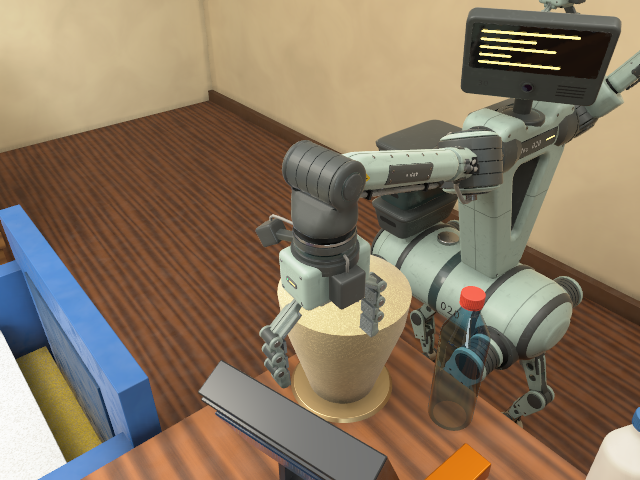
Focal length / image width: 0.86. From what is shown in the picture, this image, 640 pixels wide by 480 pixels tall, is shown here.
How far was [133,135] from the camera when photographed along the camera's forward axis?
3810 mm

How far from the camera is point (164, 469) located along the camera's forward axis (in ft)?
2.757

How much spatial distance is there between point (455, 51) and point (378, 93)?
1.837 feet

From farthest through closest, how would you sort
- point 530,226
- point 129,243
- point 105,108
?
point 105,108 > point 129,243 > point 530,226

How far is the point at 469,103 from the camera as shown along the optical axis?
8.250 feet

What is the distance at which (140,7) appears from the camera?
3.745 meters

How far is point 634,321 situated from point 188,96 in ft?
11.072

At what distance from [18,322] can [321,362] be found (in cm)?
93.5

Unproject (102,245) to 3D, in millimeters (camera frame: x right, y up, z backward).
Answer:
(-1059, -27, -2692)

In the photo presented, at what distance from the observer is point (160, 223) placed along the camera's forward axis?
9.380ft

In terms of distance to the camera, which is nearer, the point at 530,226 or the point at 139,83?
the point at 530,226

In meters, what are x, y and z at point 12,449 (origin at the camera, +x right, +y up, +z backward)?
(-0.586, -0.399, -1.053)

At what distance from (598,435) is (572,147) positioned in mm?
1091

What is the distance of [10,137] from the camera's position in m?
3.575

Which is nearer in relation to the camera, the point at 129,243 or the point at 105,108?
the point at 129,243

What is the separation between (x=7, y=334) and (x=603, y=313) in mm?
2144

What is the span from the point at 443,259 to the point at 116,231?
1.905 m

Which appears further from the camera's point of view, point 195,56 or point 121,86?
point 195,56

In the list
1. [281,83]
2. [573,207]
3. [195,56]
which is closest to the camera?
[573,207]

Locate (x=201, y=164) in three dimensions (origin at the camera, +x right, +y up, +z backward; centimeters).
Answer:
(-73.6, 46.9, -343.3)

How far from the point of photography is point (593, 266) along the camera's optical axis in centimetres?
232.1

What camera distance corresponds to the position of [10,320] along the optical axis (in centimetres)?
136.9

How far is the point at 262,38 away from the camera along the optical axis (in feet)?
11.782
